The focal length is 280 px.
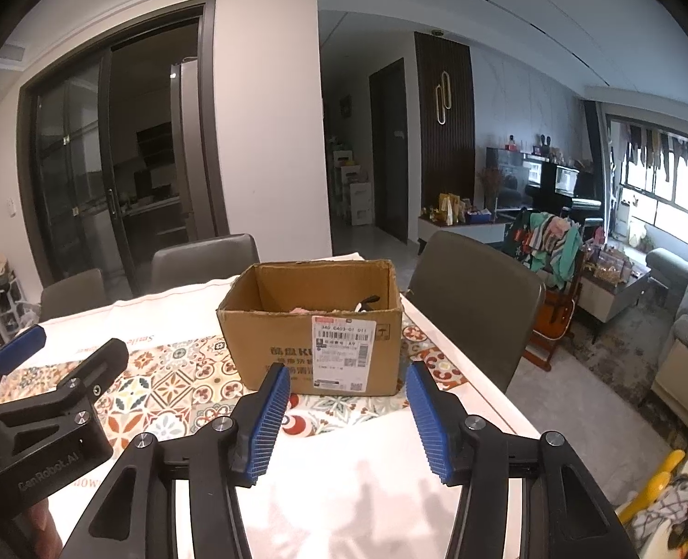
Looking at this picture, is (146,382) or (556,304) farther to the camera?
(556,304)

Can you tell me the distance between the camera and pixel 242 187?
143.2 cm

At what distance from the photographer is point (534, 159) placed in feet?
8.785

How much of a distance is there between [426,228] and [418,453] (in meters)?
2.489

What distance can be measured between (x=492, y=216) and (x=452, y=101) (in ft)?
4.021

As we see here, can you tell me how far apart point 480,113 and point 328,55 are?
1.974 meters

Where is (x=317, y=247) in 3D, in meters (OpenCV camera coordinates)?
(-0.157, -0.191, 1.709)

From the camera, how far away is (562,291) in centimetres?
112.2

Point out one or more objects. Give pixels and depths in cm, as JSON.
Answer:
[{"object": "cardboard box", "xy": [313, 330], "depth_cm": 32.9}]

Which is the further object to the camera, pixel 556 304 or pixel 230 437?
pixel 556 304

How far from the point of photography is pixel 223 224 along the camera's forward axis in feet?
4.905

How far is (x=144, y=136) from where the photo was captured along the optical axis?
2598mm

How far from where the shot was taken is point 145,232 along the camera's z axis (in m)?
2.929

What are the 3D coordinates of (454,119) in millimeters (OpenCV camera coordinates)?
(1070, -1586, 2322)

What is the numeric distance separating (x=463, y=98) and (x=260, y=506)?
10.342 ft

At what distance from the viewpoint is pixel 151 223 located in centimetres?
292.3

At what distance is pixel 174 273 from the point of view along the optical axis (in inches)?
30.42

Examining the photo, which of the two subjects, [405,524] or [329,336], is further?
[329,336]
